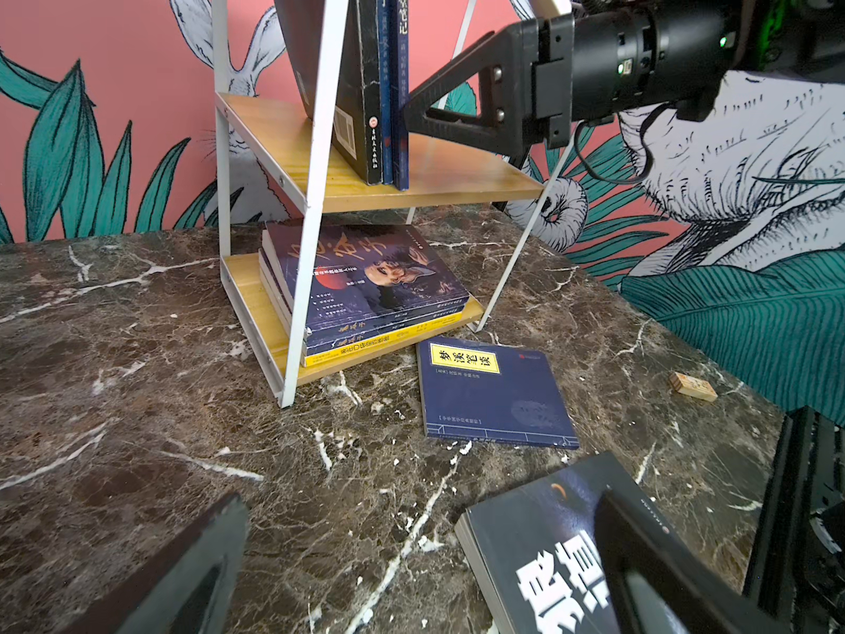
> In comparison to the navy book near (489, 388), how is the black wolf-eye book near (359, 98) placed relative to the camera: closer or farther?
Closer.
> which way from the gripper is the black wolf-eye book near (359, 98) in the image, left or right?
Left.
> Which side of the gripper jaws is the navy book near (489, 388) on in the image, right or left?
Right.
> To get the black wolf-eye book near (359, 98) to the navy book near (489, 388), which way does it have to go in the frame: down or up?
Down.
